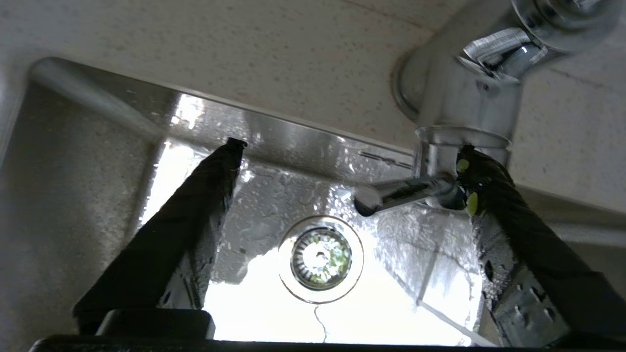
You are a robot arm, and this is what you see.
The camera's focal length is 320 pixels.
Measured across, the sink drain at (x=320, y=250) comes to 4.2 in.
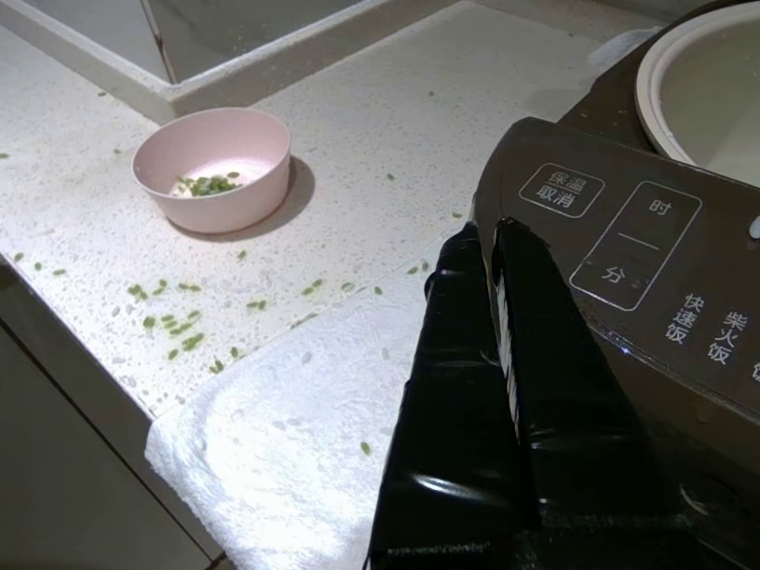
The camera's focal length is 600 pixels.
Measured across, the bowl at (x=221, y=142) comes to 4.6 in.
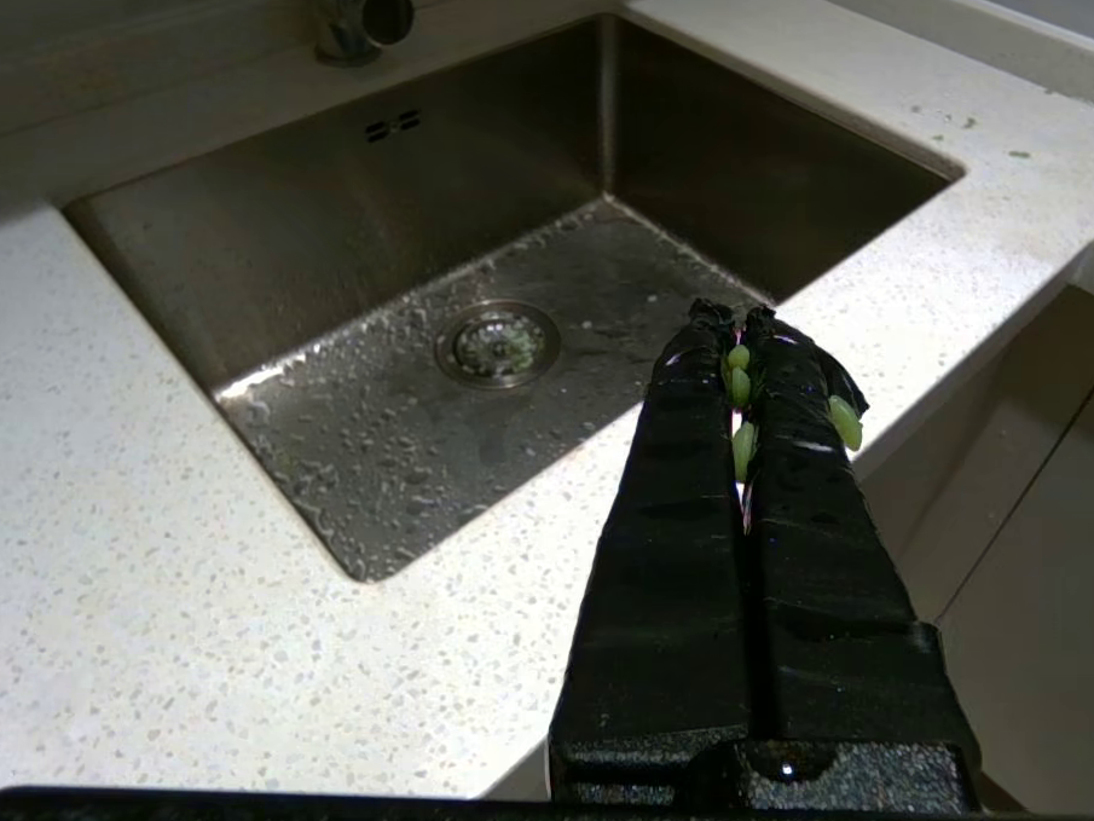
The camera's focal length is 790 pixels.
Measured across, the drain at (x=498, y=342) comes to 4.4 in.
